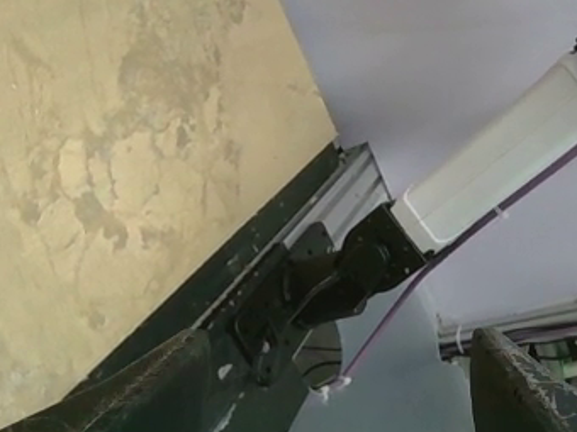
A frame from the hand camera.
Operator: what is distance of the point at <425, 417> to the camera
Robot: Approximately 81 cm
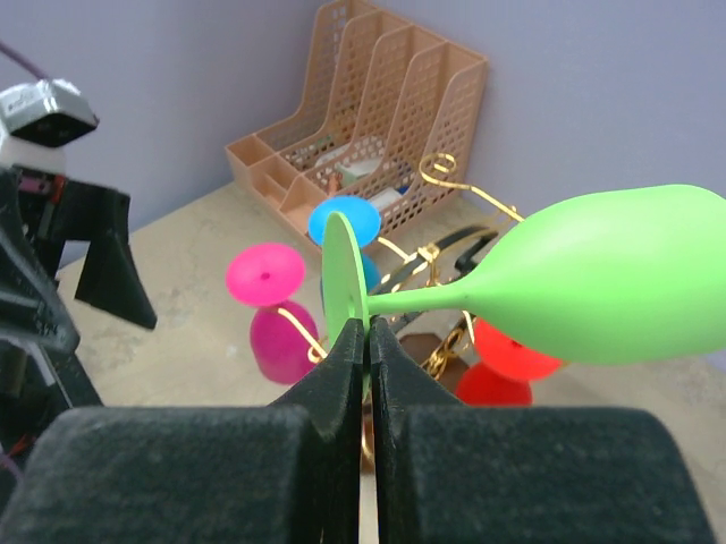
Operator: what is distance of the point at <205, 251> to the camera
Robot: Approximately 79 cm
